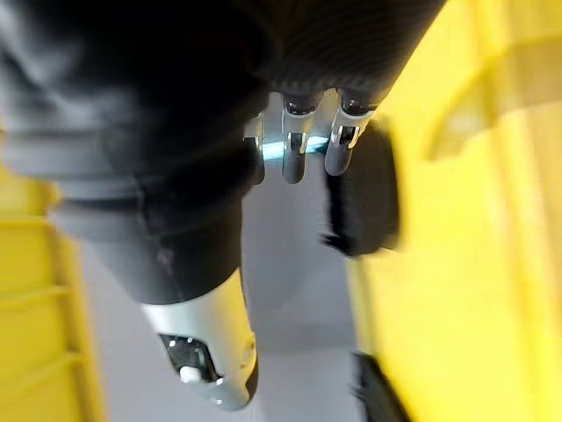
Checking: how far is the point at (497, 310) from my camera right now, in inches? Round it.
Close to 7 inches.
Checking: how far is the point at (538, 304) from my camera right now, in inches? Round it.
Close to 6 inches.
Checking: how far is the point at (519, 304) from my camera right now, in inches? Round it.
Close to 6 inches.
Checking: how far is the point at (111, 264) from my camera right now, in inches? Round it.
Close to 3 inches.
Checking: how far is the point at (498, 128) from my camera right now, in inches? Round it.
Close to 6 inches.
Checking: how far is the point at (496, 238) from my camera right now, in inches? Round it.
Close to 7 inches.
